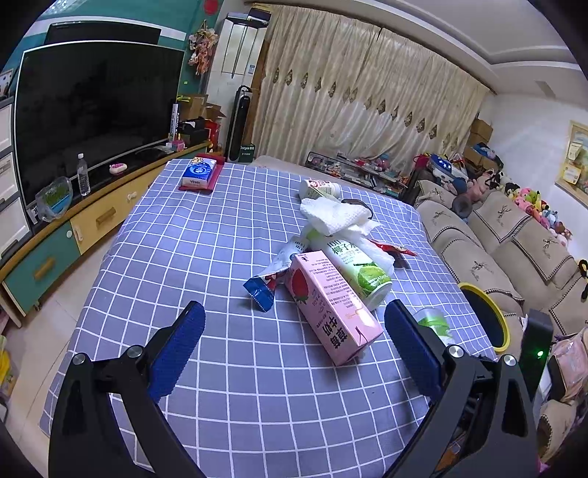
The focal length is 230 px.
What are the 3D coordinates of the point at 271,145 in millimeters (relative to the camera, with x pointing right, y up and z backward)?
(-264, 1281, -2778)

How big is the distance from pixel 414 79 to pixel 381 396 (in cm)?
314.6

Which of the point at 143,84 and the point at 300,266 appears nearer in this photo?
the point at 300,266

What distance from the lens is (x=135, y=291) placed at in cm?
20.2

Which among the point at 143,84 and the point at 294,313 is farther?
the point at 143,84

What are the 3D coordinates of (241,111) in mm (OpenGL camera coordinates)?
(-534, 1378, -2065)

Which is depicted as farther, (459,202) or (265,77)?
(265,77)

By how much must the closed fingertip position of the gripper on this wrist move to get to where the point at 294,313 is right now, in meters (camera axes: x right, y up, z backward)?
(0.003, -0.045, -0.116)

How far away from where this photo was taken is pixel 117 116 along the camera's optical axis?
100.9 cm

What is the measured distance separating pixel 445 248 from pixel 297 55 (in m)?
2.65

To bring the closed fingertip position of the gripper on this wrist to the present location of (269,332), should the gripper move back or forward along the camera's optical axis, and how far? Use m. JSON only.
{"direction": "forward", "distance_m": 0.089}

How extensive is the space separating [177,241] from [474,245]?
5.971ft

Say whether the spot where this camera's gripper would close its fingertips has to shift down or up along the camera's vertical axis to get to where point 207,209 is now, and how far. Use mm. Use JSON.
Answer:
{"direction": "up", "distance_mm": 92}

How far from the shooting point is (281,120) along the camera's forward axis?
259.3 centimetres

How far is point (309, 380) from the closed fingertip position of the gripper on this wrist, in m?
0.11

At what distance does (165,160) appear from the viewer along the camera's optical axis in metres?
1.41

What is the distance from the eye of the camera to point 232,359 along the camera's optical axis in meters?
0.18

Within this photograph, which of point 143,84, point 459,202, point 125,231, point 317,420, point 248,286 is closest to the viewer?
point 317,420

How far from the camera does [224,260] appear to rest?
11.21 inches

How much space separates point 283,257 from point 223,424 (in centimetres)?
20.7

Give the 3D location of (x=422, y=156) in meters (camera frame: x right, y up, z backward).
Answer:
(1.644, 1.081, -2.352)

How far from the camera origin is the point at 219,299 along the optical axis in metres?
0.23

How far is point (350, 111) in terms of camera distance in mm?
2430

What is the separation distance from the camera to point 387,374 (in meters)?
0.20

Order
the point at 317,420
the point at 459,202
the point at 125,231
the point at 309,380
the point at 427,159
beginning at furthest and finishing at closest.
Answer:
the point at 427,159
the point at 459,202
the point at 125,231
the point at 309,380
the point at 317,420

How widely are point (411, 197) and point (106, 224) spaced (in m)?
2.82

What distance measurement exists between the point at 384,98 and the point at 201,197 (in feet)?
9.25
